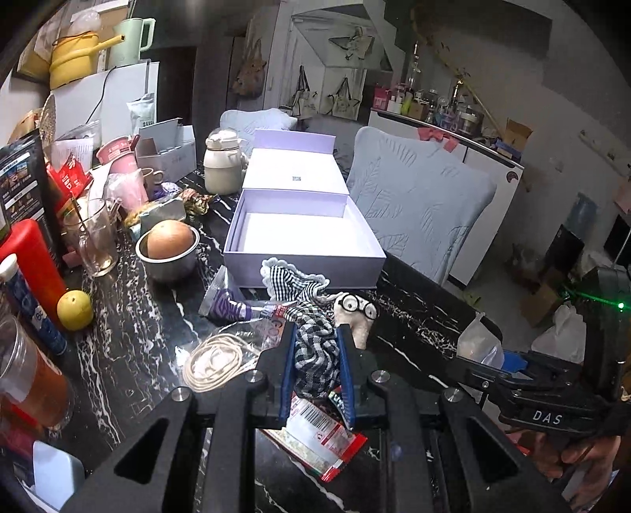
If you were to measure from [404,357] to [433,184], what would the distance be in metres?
0.512

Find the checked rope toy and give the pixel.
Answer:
(314, 361)

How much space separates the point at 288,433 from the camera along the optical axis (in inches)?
7.02

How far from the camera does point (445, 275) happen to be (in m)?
0.594

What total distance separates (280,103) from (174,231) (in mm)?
1990

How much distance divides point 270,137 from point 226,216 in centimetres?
27.3

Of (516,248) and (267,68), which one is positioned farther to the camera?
(516,248)

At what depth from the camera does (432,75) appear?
1.325 meters

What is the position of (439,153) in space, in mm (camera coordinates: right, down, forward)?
(367, -334, 588)

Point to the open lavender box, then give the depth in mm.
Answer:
(303, 233), 449 mm

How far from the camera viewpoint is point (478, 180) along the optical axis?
1.626 ft

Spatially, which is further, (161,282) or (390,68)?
(390,68)

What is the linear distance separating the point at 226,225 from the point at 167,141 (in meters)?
0.442

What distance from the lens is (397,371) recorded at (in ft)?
0.827

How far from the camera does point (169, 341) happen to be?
23.7cm

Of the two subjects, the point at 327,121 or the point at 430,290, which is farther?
the point at 327,121

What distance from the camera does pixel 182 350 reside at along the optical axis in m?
0.233

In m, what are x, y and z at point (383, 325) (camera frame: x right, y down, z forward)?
(0.091, 0.077, 0.307)

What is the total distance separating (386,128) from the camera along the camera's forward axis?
149.7 cm
